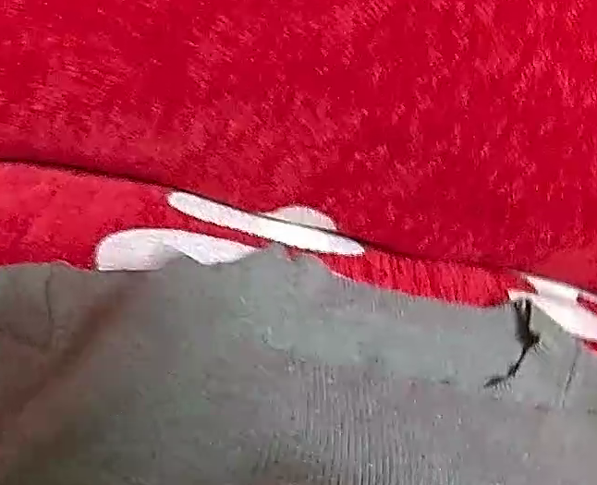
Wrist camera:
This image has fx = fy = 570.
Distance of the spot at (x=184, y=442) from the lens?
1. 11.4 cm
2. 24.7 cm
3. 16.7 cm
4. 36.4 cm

3

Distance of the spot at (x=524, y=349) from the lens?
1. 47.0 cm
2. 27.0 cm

2

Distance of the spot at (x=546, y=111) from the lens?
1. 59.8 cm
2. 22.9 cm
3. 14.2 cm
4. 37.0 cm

2

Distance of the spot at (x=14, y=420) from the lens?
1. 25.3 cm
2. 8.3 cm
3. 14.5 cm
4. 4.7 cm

3

